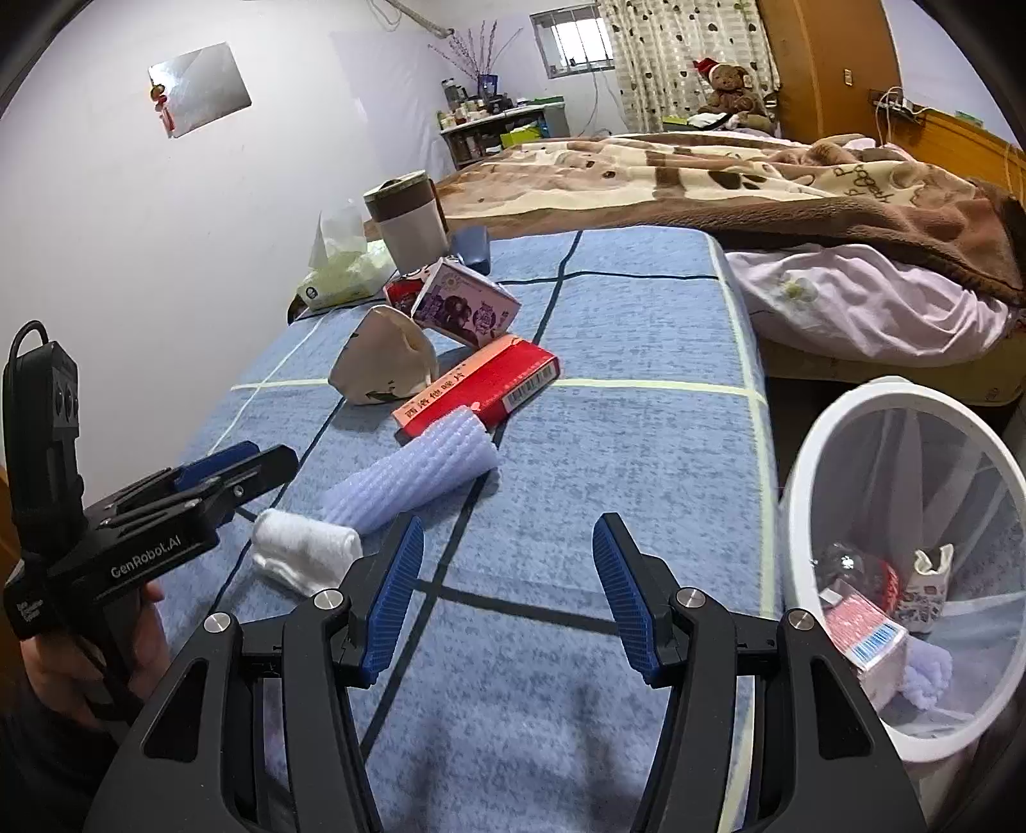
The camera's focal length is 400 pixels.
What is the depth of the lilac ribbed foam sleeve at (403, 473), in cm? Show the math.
True size ≈ 3.4 cm
Edges: (392, 453), (421, 505)
Apparent size = √((421 − 392)² + (505 − 453)²) = 60 px
Distance = focal length × true size ÷ apparent size = 400 × 3.4 ÷ 60 = 22.7 cm
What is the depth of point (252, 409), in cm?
38.6
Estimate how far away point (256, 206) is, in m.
1.135
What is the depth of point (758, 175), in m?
0.642
